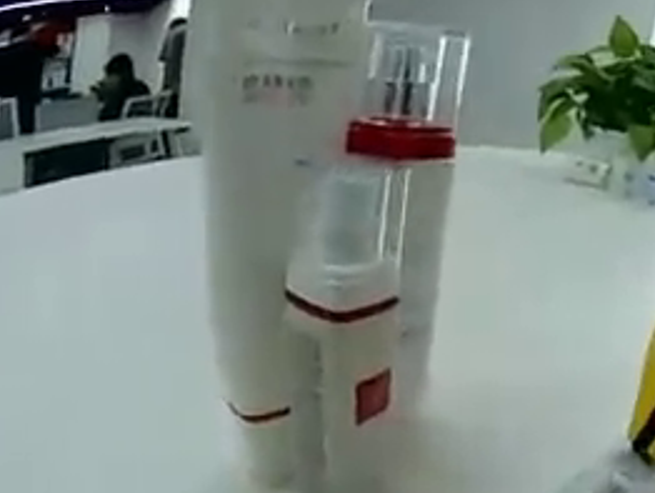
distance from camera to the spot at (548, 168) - 1.14 metres
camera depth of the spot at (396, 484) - 0.19 metres
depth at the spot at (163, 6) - 5.45 metres
